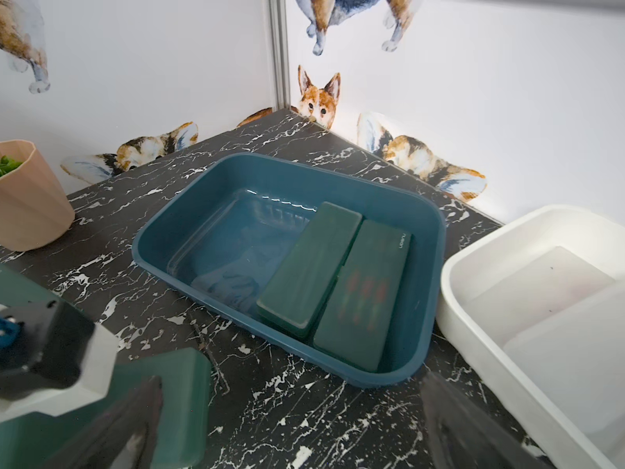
fingers to the blue storage box seen at (x=215, y=243) forward along the gripper's pointing direction (centimetres) = 30.1
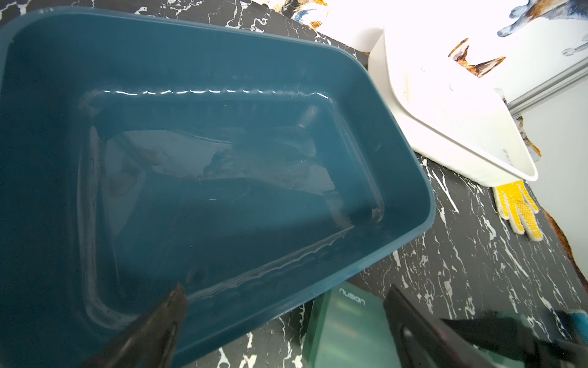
fingers to the blue tub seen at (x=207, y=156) forward along the gripper's pointing direction (centimetres) = 14.7
